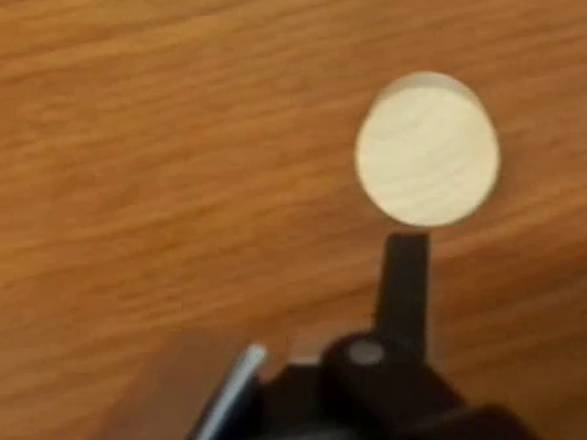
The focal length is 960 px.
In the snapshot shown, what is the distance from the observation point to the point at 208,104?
22.7 centimetres

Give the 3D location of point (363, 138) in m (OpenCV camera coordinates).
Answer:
(0.016, -0.018, 0.218)

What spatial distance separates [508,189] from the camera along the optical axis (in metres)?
0.222

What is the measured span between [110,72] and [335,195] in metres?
0.058

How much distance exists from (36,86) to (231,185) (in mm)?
49

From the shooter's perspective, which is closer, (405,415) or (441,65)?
(405,415)

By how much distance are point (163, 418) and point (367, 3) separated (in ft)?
0.428

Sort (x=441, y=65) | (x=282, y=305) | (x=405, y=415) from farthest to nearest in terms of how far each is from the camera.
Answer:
(x=282, y=305) → (x=441, y=65) → (x=405, y=415)

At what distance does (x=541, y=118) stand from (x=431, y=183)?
3.0cm

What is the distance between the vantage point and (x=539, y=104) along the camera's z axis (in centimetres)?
21.6

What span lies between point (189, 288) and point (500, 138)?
0.270ft

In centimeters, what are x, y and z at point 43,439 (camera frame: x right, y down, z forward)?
(-5.9, 5.3, 25.5)

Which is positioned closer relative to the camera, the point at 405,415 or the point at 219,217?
the point at 405,415

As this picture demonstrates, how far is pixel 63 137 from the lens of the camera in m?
0.235

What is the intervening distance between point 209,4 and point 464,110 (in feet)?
0.203

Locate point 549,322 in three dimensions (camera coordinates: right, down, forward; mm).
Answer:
(62, 25, 228)

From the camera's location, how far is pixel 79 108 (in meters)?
0.232

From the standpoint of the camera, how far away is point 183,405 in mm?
112

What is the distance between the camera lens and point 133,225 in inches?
9.35

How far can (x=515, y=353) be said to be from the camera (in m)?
0.231

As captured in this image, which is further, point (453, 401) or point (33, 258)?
point (33, 258)

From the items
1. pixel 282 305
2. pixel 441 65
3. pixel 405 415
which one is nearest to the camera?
pixel 405 415

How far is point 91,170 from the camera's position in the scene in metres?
0.236
